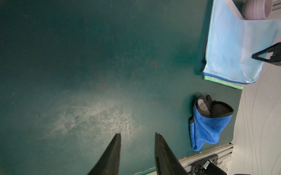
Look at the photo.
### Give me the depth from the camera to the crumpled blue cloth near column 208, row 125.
11.3in, roughly.

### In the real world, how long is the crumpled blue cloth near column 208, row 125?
Somewhere around 7.0in.

